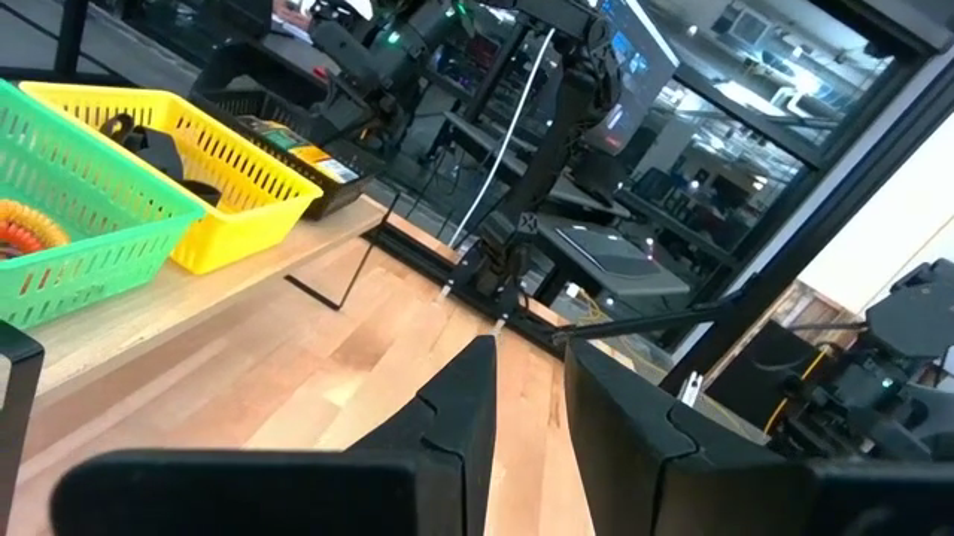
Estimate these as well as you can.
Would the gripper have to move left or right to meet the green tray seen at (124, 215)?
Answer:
Left
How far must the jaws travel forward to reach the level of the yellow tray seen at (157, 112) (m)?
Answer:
0.304 metres
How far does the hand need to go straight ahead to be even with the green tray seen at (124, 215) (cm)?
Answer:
18.7 centimetres
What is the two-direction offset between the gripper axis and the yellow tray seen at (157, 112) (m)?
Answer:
0.269 metres to the left, 0.047 metres up
